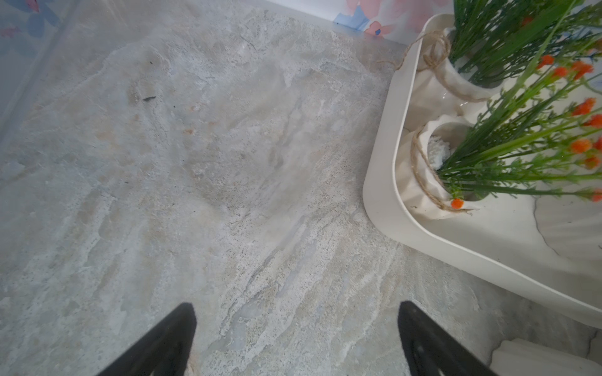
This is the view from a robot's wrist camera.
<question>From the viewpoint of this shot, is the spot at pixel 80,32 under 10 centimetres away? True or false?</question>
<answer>false</answer>
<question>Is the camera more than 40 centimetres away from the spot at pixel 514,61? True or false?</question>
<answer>false</answer>
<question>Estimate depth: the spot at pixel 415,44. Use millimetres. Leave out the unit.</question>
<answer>227</answer>
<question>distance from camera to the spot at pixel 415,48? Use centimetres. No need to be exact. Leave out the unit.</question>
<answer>22</answer>
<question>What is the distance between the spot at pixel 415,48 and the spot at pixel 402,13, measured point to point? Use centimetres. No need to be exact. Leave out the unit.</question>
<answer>14</answer>
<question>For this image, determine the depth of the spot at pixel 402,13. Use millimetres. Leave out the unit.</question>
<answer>312</answer>
